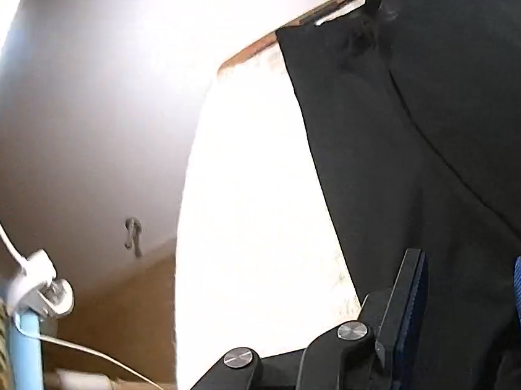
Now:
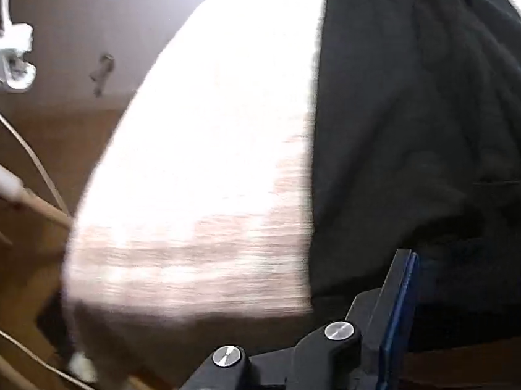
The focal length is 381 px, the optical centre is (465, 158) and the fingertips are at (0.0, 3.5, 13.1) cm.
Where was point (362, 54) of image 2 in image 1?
[358, 141]
